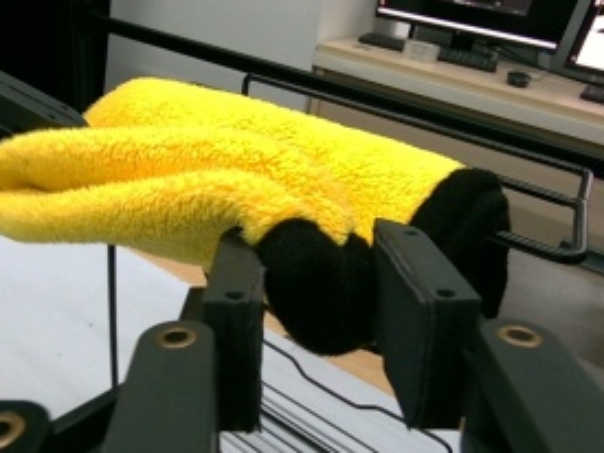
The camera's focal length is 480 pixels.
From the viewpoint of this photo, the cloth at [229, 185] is 10.2 centimeters away.
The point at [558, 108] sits 120.6 centimeters from the camera.
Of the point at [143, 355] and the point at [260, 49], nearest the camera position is the point at [143, 355].
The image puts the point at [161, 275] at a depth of 52.5 centimeters.
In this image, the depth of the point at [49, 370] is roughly 38.6 centimeters.
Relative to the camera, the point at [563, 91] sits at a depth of 136.2 centimeters.
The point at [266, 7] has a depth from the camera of 145.4 centimeters.
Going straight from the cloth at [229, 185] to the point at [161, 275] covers 45.1 centimeters.
